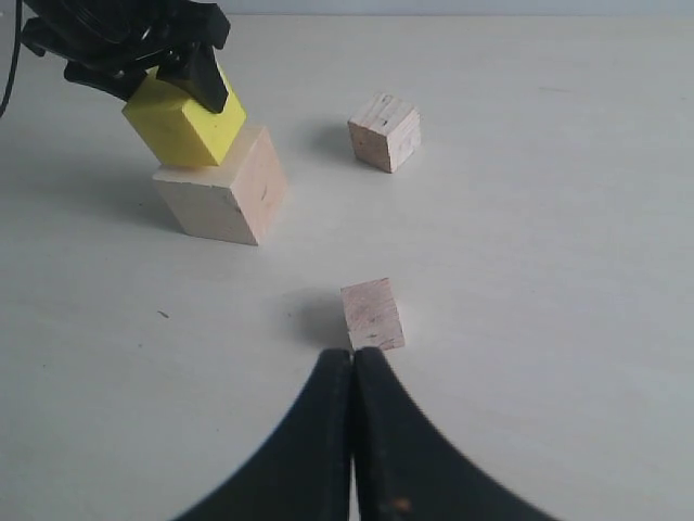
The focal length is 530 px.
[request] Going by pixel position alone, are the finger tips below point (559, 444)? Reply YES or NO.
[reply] NO
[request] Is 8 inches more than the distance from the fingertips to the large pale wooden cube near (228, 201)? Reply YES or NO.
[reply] NO
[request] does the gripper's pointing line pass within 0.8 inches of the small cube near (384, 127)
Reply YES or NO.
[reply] NO
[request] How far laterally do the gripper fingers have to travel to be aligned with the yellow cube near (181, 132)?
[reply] left: 4.9 inches
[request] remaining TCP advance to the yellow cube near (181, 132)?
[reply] 12.7 inches
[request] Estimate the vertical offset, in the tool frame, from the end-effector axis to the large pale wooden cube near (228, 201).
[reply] down: 2.2 inches
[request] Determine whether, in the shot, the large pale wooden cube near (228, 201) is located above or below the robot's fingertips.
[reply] above
